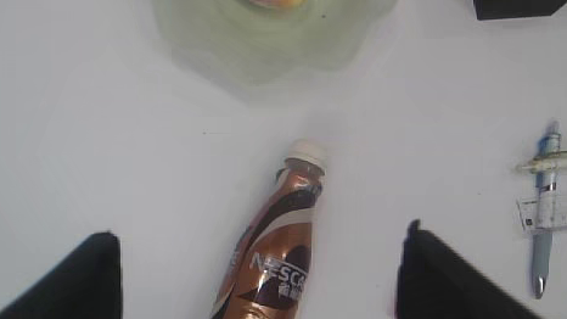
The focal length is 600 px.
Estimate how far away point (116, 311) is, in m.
0.11
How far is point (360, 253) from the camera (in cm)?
48.1
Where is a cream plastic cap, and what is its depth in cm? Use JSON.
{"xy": [307, 151], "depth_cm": 46.1}
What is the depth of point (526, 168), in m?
0.50
